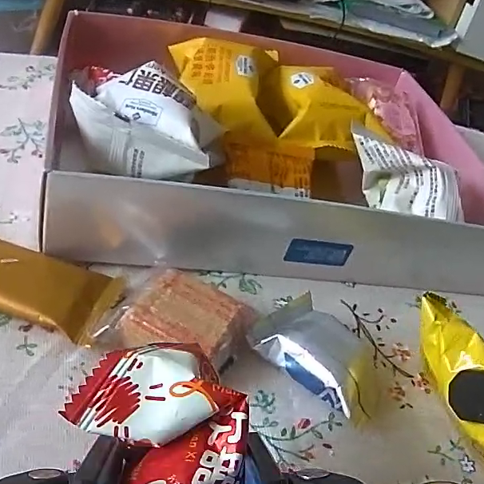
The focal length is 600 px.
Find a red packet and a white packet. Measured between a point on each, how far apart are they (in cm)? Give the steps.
Red packet: pixel (144, 395), depth: about 13.8 cm
White packet: pixel (406, 183), depth: about 29.3 cm
Offset across the image: about 15.1 cm
Depth offset = 29.3 - 13.8 = 15.5 cm
Straight-line distance = sqrt(offset across the image^2 + depth offset^2) = sqrt(15.1^2 + 15.5^2) = 21.6 cm
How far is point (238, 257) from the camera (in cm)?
26.6
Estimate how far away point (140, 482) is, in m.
0.127
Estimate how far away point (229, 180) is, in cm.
28.9
